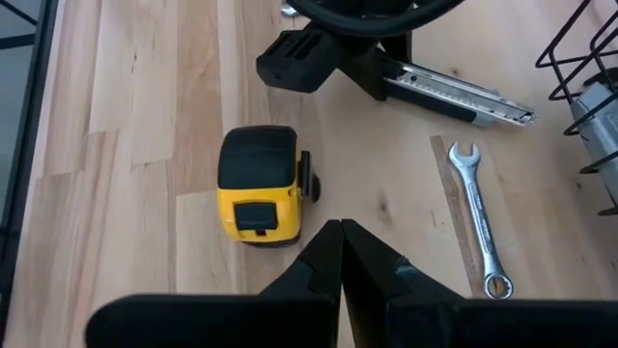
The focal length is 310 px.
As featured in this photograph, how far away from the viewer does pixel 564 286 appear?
0.220 m

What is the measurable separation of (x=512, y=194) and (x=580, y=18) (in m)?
0.189

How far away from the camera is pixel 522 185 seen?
0.244 meters

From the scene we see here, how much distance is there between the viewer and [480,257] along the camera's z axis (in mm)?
230

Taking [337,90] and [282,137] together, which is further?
[337,90]

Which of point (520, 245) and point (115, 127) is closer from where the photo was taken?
point (520, 245)

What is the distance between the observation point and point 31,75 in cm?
31.9

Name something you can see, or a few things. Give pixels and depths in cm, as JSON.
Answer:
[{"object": "wrench", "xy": [477, 217], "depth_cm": 23.6}, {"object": "tape measure", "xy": [258, 182], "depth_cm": 18.1}]

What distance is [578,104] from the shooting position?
0.213 meters

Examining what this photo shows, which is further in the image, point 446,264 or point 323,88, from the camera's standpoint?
point 323,88

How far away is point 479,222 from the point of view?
0.769 feet

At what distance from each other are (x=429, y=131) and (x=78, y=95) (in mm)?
338

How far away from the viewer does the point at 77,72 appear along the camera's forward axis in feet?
1.037

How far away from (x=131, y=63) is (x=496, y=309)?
36.9 cm

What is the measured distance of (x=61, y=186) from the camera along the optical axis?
10.95 inches

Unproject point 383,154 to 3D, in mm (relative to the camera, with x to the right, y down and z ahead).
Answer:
(62, -18, 262)

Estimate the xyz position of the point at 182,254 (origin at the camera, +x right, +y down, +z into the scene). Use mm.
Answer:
(-103, 64, 250)

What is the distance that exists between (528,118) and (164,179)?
304 mm
